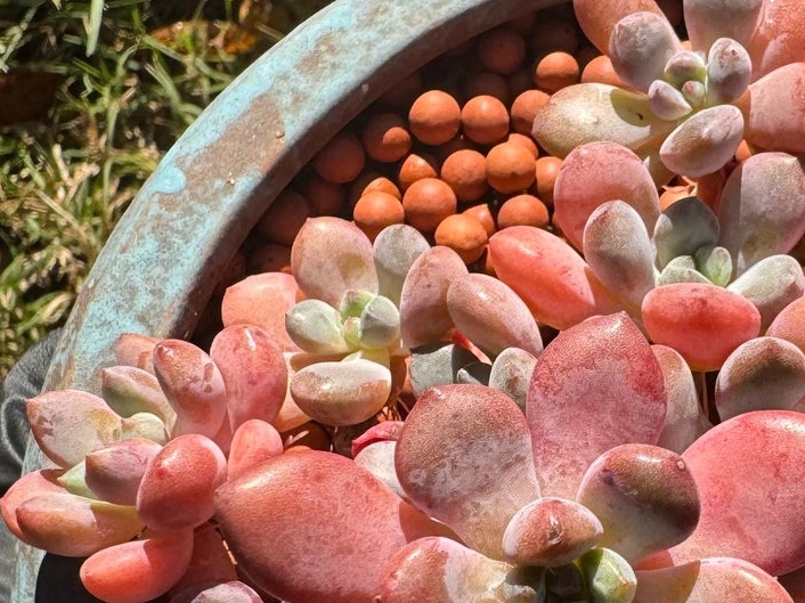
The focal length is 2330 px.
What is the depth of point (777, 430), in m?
0.25
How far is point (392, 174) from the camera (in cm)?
34.5
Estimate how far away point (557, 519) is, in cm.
23.8
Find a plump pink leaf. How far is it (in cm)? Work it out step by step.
Pixel: (312, 529)
Edge pixels: (214, 503), (398, 549)
Apparent span = sqrt((398 - 214)^2 + (549 - 503)^2) = 190 px
True span ≈ 2.0 cm
Distance from the camera = focal length * true span / apparent span = 2330 * 2.0 / 190 = 24.5 cm
